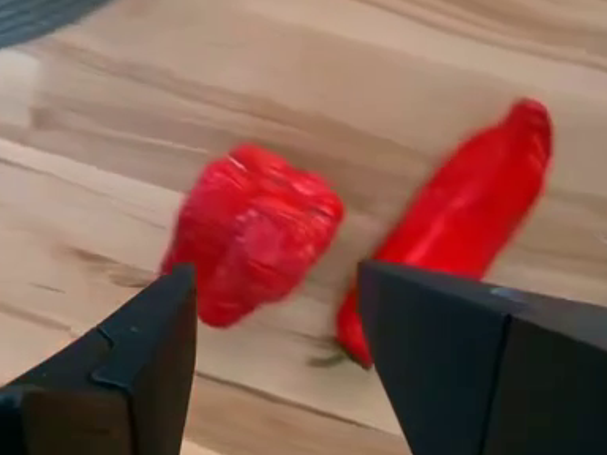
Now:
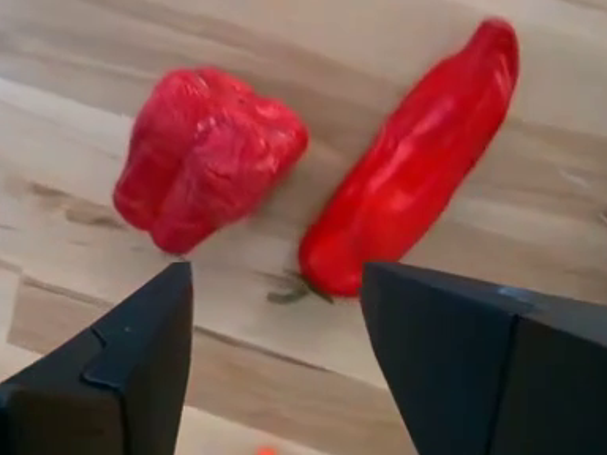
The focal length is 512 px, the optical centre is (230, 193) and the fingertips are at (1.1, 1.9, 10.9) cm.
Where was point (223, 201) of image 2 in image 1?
[264, 286]
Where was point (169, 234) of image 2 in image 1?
[213, 311]
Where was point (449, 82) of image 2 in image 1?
[483, 160]
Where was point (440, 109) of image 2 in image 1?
[474, 186]
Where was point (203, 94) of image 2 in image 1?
[245, 185]
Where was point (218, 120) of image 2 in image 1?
[260, 215]
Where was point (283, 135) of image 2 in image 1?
[321, 217]
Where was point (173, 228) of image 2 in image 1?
[216, 306]
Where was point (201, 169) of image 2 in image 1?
[243, 257]
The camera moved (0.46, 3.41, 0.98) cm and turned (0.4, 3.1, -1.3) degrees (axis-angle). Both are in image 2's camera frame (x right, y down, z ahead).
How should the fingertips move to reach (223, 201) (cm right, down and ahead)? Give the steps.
In image 1: (264, 286)
Lens distortion: small
Without the rotation = (264, 286) rotated by (-0.4, -3.1, 1.3) degrees = (234, 290)
Parallax in y = 290 - 201 = 89 px
Pixels from centre = 290 - 193 = 97 px
Depth = (focal length · move down - pixels from centre · move ahead) / parallax = (512 · 3.41 - 97 · 0.98) / 89 = (1745.92 - 95.06) / 89 = 1650.86 / 89 = 18.5 cm
Right of the camera = (x - centre x) · depth / focal length = (223 - 230) · 18.5 / 512 = -0.3 cm
Down from the camera = (y - centre y) · depth / focal length = (201 - 193) · 18.5 / 512 = 0.3 cm
Offset = (right, down, depth) - fingertips = (-0.3, 0.3, 18.5) - (1.1, 1.9, 10.9) = (-1.4, -1.6, 7.6) cm
Between the fingers? no
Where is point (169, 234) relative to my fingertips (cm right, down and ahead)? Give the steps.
In image 1: (213, 311)
Lens distortion: small
Without the rotation = (213, 311) rotated by (-0.4, -3.1, 1.3) degrees = (182, 314)
Parallax in y = 314 - 234 = 80 px
Pixels from centre = 314 - 193 = 121 px
Depth = (focal length · move down - pixels from centre · move ahead) / parallax = (512 · 3.41 - 121 · 0.98) / 80 = (1745.92 - 118.58) / 80 = 1627.34 / 80 = 20.3 cm
Right of the camera = (x - centre x) · depth / focal length = (169 - 230) · 20.3 / 512 = -2.4 cm
Down from the camera = (y - centre y) · depth / focal length = (234 - 193) · 20.3 / 512 = 1.6 cm
Offset = (right, down, depth) - fingertips = (-2.4, 1.6, 20.3) - (1.1, 1.9, 10.9) = (-3.5, -0.3, 9.4) cm
Between the fingers? no
